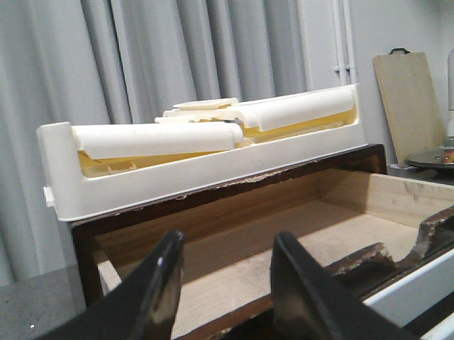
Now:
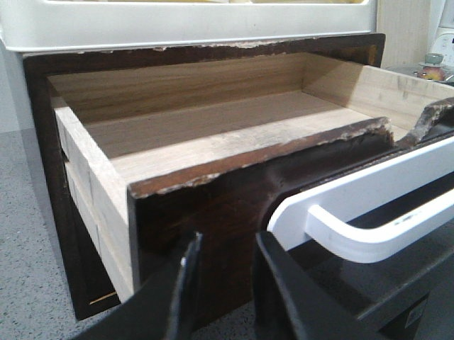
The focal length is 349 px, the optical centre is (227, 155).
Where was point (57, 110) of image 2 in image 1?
[99, 265]
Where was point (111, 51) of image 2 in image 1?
[142, 207]
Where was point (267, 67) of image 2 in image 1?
[282, 185]
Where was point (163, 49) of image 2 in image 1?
[184, 197]
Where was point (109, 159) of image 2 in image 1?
hidden
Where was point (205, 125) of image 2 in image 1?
[230, 251]
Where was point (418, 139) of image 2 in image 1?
[421, 256]
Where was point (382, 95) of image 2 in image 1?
[395, 199]
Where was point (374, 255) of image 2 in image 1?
out of view
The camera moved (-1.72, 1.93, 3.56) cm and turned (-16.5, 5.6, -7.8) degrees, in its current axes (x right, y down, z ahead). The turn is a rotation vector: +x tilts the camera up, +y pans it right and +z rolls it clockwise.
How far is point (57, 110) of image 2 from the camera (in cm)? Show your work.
In image 1: (99, 265)
Lens distortion: small
Corrected for the turn = (99, 265) rotated by (16.5, -5.6, 7.8) degrees = (58, 143)
Disparity in y = 143 - 110 = 33 px
Pixels from centre = 143 - 155 = -12 px
Depth = (focal length * move down - pixels from centre * move ahead) / disparity = (349 * 1.93 - (-12) * 3.56) / 33 = (673.57 - (-42.72)) / 33 = 716.29 / 33 = 21.7 cm
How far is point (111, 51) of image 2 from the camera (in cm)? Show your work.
In image 1: (142, 207)
Lens distortion: small
Corrected for the turn = (142, 207) rotated by (16.5, -5.6, 7.8) degrees = (105, 91)
Disparity in y = 91 - 51 = 40 px
Pixels from centre = 91 - 155 = -64 px
Depth = (focal length * move down - pixels from centre * move ahead) / disparity = (349 * 1.93 - (-64) * 3.56) / 40 = (673.57 - (-227.84)) / 40 = 901.41 / 40 = 22.5 cm
